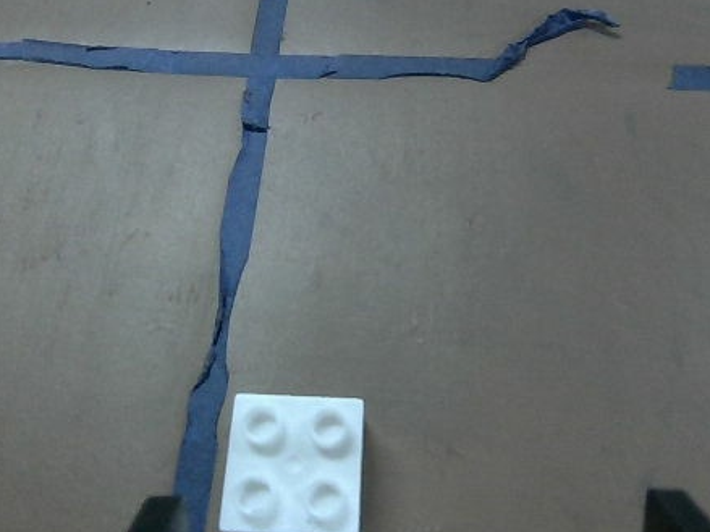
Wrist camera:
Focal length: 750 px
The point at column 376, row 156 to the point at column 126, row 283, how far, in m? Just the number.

0.086

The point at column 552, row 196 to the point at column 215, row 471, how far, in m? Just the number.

0.126

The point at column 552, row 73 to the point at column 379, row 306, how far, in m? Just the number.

0.101

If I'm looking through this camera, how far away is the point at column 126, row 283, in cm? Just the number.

22.5

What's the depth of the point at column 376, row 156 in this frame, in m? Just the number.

0.239

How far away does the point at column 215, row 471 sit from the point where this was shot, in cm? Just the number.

20.0

